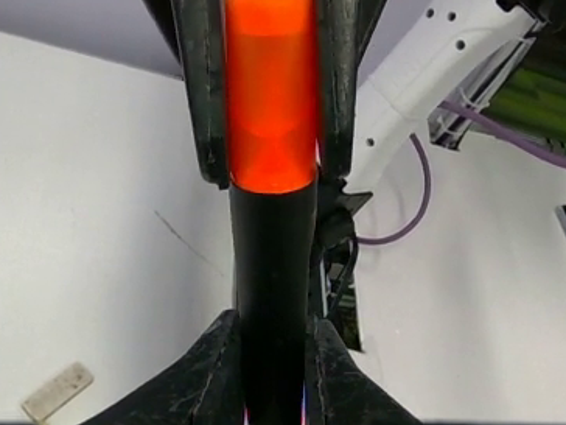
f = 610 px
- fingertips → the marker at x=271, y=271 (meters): 0.036
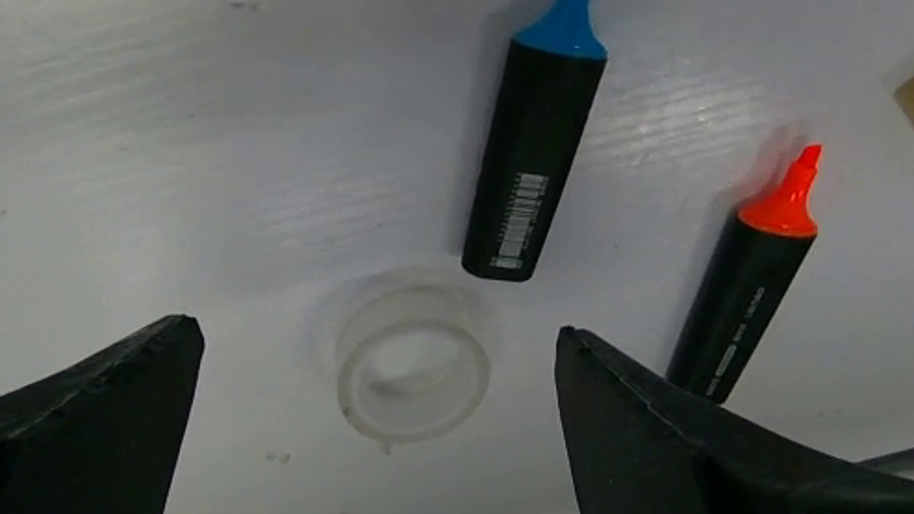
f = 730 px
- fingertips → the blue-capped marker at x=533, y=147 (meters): 0.087
